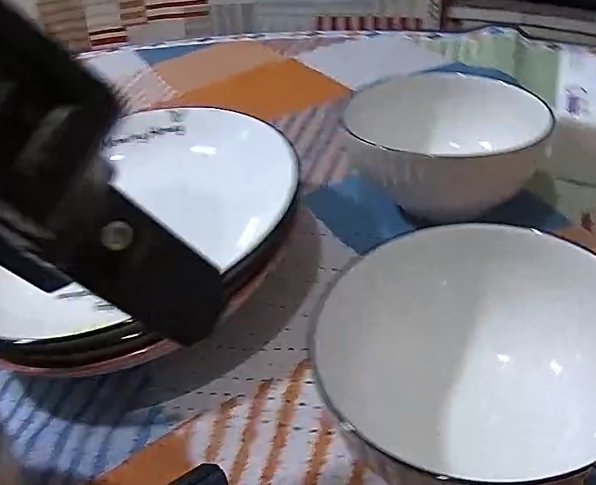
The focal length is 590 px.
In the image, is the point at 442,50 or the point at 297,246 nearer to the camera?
the point at 297,246

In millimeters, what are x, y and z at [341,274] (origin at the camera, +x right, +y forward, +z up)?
(16, 215, -12)

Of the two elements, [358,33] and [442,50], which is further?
[358,33]

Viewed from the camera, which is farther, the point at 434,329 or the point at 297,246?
the point at 297,246

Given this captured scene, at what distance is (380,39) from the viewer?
627mm

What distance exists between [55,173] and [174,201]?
10.80 inches

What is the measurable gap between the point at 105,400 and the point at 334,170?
21.5 cm

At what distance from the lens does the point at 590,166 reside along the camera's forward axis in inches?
13.60

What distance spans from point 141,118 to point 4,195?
327 millimetres

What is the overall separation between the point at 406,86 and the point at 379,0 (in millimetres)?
1035

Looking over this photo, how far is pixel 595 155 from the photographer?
0.34 meters

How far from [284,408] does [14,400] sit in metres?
0.14

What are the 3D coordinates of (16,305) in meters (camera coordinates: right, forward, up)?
(-0.149, 0.289, -0.027)

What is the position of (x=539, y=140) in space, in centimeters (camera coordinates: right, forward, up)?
(12.0, 28.5, 5.5)

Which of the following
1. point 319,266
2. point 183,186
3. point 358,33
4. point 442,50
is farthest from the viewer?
point 358,33

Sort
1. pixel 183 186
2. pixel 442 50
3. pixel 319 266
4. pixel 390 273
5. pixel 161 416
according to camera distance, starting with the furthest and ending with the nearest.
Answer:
pixel 442 50, pixel 183 186, pixel 319 266, pixel 161 416, pixel 390 273

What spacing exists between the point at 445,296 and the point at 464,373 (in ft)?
0.10

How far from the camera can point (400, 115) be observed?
36.6 centimetres

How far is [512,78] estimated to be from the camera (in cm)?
50.0

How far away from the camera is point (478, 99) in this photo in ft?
1.18

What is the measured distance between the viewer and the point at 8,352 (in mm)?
231

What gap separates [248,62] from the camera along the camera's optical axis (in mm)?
606

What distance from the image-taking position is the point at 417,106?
368mm
